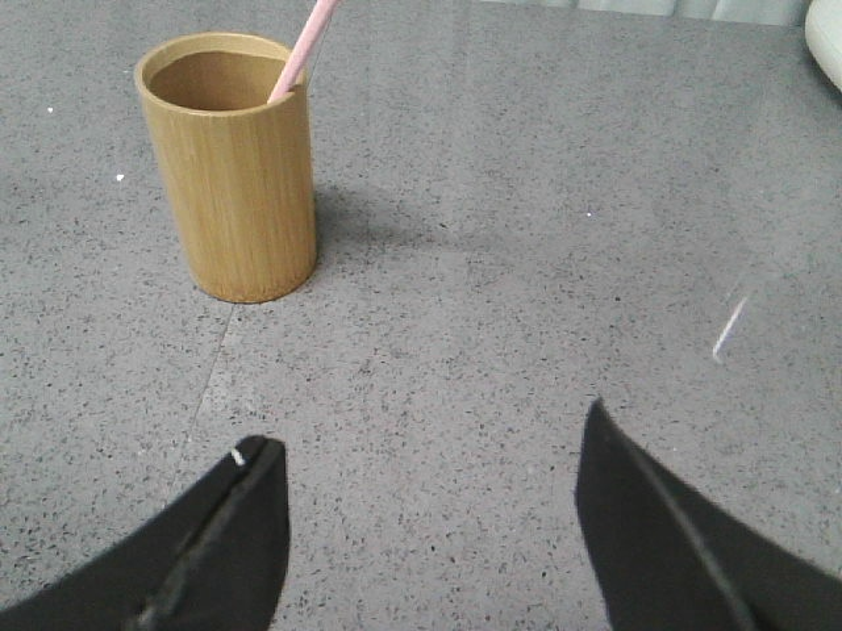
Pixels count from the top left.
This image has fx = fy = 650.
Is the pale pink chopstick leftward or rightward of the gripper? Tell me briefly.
Left, as far as I can tell.
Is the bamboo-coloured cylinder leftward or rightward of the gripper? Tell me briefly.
Left, as far as I can tell.
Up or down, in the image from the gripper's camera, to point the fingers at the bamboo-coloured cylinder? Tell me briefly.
Up, as the camera sees it.
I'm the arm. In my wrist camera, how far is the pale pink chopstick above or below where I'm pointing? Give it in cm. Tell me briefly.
Nudge it 8.4 centimetres up.
